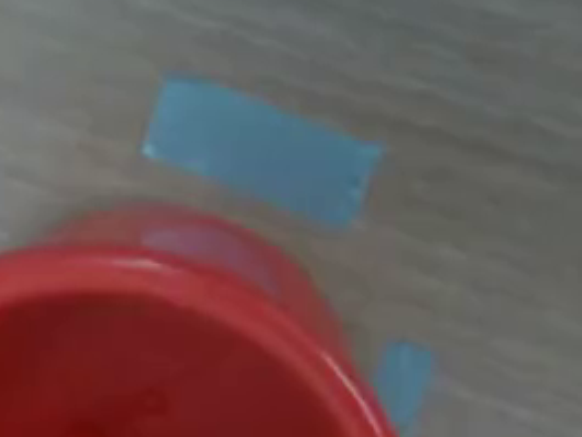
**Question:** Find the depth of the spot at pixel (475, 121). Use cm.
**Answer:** ~25.8 cm

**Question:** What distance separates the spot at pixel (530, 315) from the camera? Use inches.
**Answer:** ~10.5 in

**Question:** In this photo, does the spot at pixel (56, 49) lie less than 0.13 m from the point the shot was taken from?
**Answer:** Nope

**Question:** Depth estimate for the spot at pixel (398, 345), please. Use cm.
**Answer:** ~26.9 cm

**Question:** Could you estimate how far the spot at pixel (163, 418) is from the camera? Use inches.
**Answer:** ~10.5 in

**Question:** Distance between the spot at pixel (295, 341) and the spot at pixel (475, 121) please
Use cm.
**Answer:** ~8.3 cm

